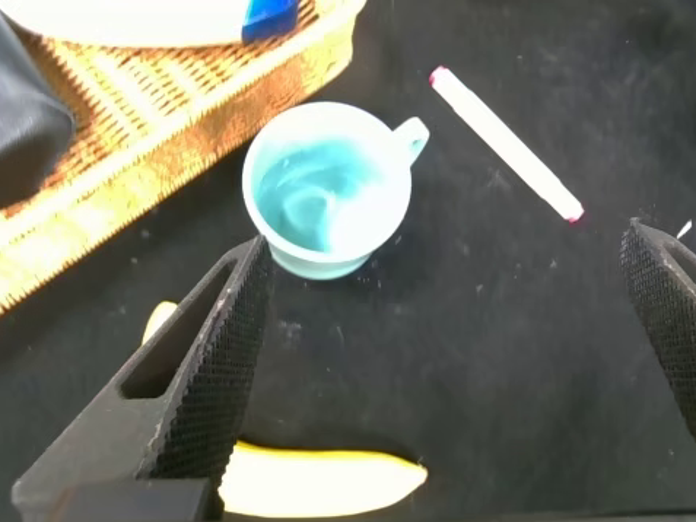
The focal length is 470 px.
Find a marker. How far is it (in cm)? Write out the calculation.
Location: (505, 143)
Edge pixels: (433, 71), (579, 217)
Span in pixels = √((579 - 433)² + (217 - 71)²) = 206 px
Physical span ≈ 15.8 cm
Distance = focal length · physical span / span in pixels = 470 · 15.8 / 206 = 36.0 cm
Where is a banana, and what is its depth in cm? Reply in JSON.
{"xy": [321, 481], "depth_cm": 25.8}
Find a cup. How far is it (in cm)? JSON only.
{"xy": [327, 190], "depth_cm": 31.0}
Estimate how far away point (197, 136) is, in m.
0.263
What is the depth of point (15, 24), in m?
0.284
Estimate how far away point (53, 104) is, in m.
0.244
